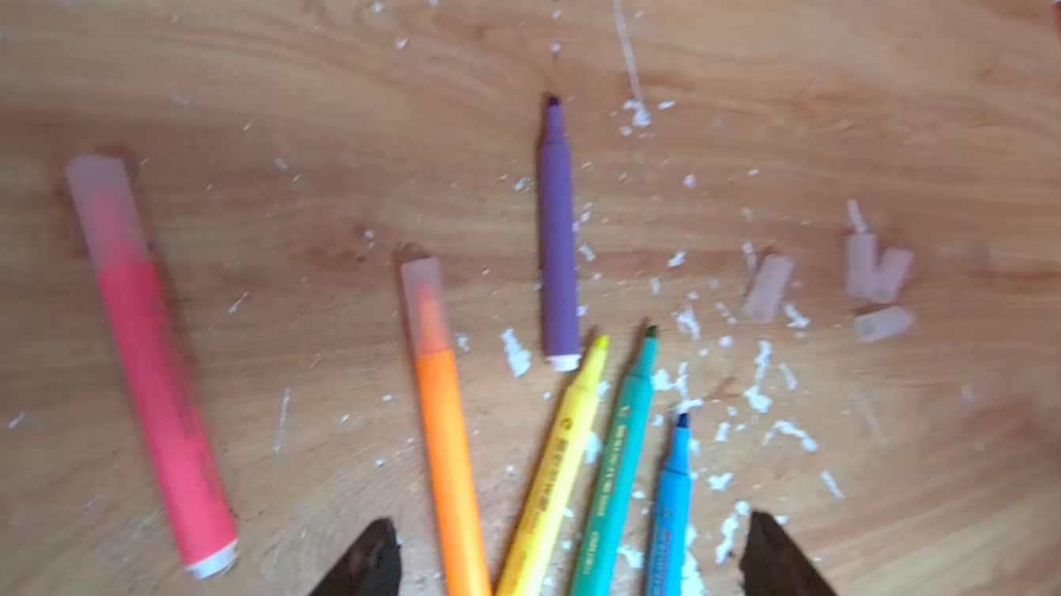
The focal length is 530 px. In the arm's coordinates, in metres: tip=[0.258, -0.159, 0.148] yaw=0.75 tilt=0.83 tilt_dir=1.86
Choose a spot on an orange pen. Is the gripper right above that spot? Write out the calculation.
Orange pen: at (444, 441)
Where the gripper would land: (413, 462)
Offset right in the image ≈ 0.010 m
Offset up in the image ≈ 0.007 m
Image right, in the arm's axes = (cos(yaw), sin(yaw)) = (cos(0.75), sin(0.75)) = (0.732, 0.682)
Image up, in the arm's axes = (-sin(yaw), cos(yaw)) = (-0.682, 0.732)
Move = offset right · image right + offset up · image up = 0.010 · (0.732, 0.682) + 0.007 · (-0.682, 0.732) = (0.003, 0.012) m
Target = tip + move = (0.258, -0.159) + (0.003, 0.012) = (0.261, -0.147) m
Length of the move = √(0.003² + 0.012²) = 0.012 m
Lined up (within 0.02 m)? 0.012 < 0.02, so yes
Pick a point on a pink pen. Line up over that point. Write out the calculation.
Pink pen: at (153, 359)
Where the gripper would land: (413, 462)
Offset right in the image ≈ -0.088 m
Offset up in the image ≈ 0.035 m
Image right, in the arm's axes = (cos(yaw), sin(yaw)) = (cos(0.75), sin(0.75)) = (0.732, 0.682)
Image up, in the arm's axes = (-sin(yaw), cos(yaw)) = (-0.682, 0.732)
Move = offset right · image right + offset up · image up = -0.088 · (0.732, 0.682) + 0.035 · (-0.682, 0.732) = (-0.088, -0.034) m
Target = tip + move = (0.258, -0.159) + (-0.088, -0.034) = (0.170, -0.193) m
Length of the move = √((-0.088)² + (-0.034)²) = 0.094 m
Lined up to begin with (within 0.02 m)? 0.094 ≥ 0.02, so no
